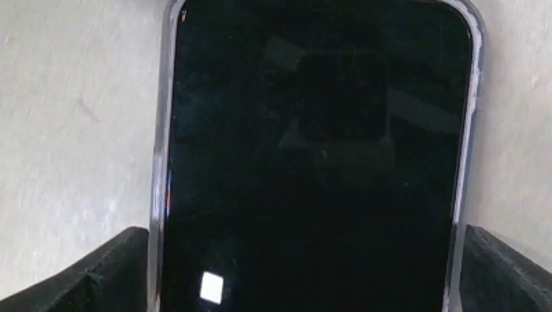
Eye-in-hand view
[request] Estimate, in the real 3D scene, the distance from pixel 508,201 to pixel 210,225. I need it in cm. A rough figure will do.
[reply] The direct distance between pixel 508,201 and pixel 210,225 works out to 8 centimetres.
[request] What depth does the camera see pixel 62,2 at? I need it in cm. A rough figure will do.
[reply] Looking through the camera, pixel 62,2 is about 17 centimetres away.
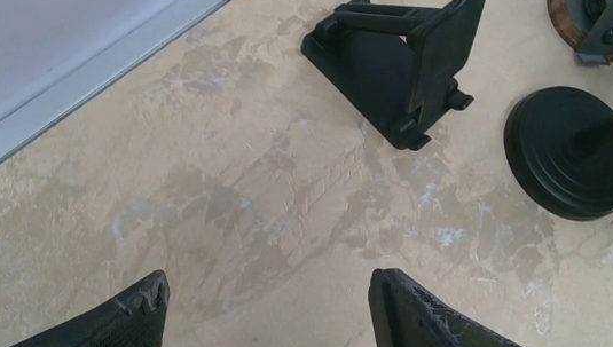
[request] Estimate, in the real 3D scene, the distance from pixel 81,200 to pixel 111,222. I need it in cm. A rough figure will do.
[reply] The direct distance between pixel 81,200 and pixel 111,222 works out to 2 centimetres.
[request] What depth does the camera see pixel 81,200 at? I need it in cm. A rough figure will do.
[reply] Looking through the camera, pixel 81,200 is about 31 centimetres away.
